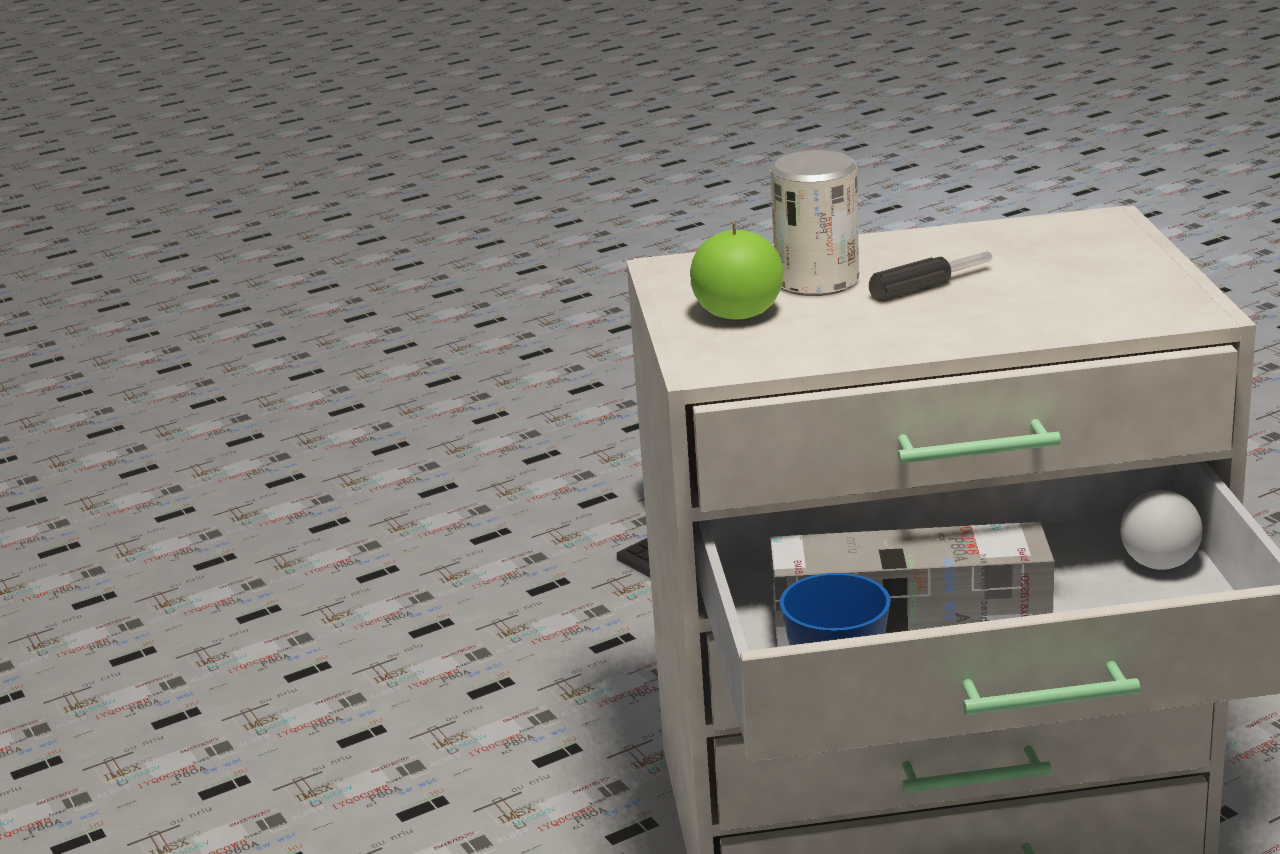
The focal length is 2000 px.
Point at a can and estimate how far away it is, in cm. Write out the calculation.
Pixel: (816, 221)
Edges: (812, 150), (818, 295)
Size in pixels = √((818 − 812)² + (295 − 150)²) = 145 px
Real size ≈ 12.5 cm
Depth = focal length × real size ÷ size in pixels = 2000 × 12.5 ÷ 145 = 172.4 cm
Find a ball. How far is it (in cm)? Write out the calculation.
Pixel: (1161, 529)
Edges: (1133, 501), (1189, 557)
Size in pixels = √((1189 − 1133)² + (557 − 501)²) = 79 px
Real size ≈ 6.5 cm
Depth = focal length × real size ÷ size in pixels = 2000 × 6.5 ÷ 79 = 164.6 cm
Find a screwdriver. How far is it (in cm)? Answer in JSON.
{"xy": [919, 275], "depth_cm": 171.3}
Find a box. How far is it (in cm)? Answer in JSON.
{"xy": [929, 571], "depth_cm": 158.5}
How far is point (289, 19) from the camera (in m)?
4.947
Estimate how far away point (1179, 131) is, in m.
3.728
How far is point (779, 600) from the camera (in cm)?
159.8
